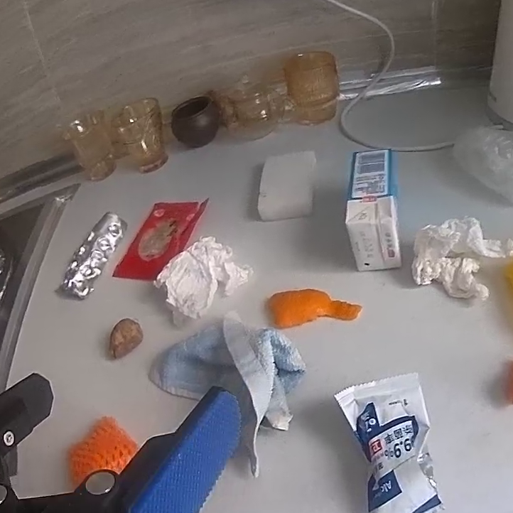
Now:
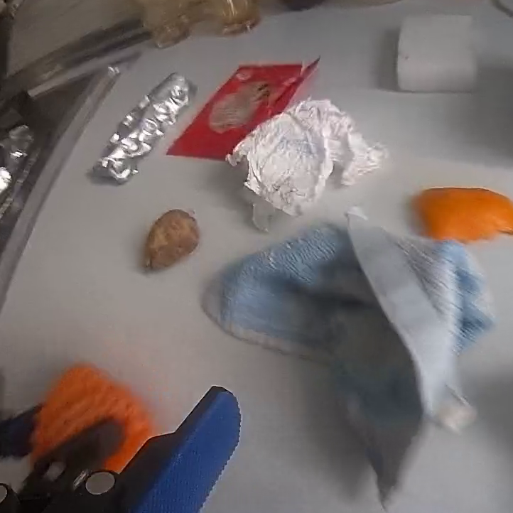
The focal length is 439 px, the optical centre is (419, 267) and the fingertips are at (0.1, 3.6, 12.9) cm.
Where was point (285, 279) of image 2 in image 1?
[193, 357]
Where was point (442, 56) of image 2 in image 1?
[288, 193]
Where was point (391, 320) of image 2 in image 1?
[241, 373]
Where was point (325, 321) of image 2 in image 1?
[219, 379]
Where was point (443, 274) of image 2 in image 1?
[264, 347]
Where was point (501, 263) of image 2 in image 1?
[318, 335]
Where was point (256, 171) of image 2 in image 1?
[172, 291]
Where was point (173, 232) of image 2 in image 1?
[126, 333]
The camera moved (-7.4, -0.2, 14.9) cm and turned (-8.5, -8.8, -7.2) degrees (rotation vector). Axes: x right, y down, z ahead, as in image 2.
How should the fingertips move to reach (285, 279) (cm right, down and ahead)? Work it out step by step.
Same point in image 1: (193, 357)
Lens distortion: too large to triangulate
Depth ≈ 19.6 cm
Right of the camera = (x - centre x) * depth / focal length = (285 - 419) * 19.6 / 439 = -6.0 cm
Down from the camera = (y - centre y) * depth / focal length = (279 - 267) * 19.6 / 439 = 0.5 cm
From the fingertips = (right, down, depth) - fingertips = (-6.0, 0.5, 19.6) - (0.1, 3.6, 12.9) = (-6.1, -3.1, 6.7) cm
Is that point where the fingertips would close? no
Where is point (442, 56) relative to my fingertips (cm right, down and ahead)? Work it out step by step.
Same point in image 1: (288, 193)
Lens distortion: too large to triangulate
Depth ≈ 30.6 cm
Right of the camera ≈ 1.7 cm
Down from the camera ≈ -16.1 cm
From the fingertips = (right, down, depth) - fingertips = (1.7, -16.1, 30.6) - (0.1, 3.6, 12.9) = (1.6, -19.7, 17.7) cm
Is that point where the fingertips would close? no
